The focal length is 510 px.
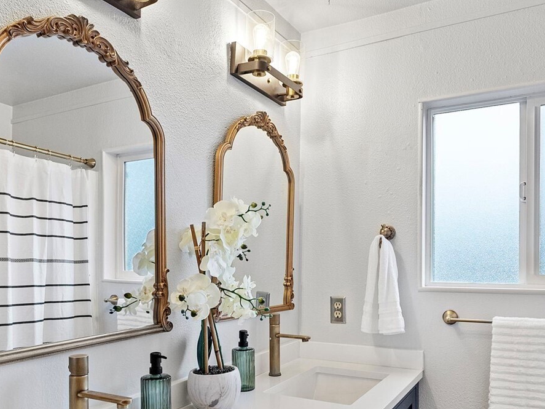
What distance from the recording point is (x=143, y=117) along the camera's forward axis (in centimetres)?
141

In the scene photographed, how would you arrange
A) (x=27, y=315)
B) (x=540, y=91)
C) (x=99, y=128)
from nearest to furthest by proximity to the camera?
(x=27, y=315), (x=99, y=128), (x=540, y=91)

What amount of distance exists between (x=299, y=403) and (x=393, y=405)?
0.32 metres

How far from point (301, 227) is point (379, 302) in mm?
514

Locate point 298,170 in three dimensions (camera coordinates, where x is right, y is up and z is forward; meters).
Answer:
(0.12, 0.15, 2.32)

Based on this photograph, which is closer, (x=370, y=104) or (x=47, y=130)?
(x=47, y=130)

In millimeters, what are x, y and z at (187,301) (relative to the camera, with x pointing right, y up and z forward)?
(-226, -261, 1337)

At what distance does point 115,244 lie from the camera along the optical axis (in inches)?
51.7

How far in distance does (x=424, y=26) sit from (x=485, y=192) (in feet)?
2.34

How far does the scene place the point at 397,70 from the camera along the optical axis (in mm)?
2168

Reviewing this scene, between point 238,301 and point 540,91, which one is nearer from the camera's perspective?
point 238,301

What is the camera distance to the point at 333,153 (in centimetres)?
227

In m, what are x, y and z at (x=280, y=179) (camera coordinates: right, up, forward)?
(0.03, 0.10, 2.13)

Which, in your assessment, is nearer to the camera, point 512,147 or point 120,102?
point 120,102

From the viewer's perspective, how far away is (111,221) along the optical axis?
51.2 inches

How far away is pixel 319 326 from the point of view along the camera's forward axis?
2226 millimetres

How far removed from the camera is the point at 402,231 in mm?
2088

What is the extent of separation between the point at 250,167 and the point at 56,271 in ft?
3.03

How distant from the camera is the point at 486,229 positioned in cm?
202

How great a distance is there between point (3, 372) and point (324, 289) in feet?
4.73

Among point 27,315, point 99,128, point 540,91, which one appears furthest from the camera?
point 540,91

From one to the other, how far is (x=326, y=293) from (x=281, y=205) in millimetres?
445

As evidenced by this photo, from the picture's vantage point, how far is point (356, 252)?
2172 mm
